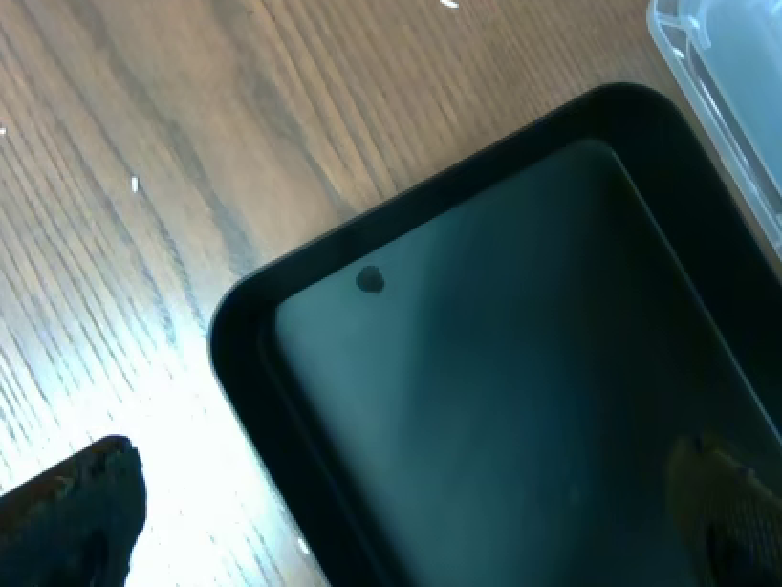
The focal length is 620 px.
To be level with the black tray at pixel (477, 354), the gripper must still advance 14 cm.
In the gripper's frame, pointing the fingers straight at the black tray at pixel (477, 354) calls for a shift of 3 cm to the right and 8 cm down.
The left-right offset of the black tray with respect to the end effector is 3 cm to the right.
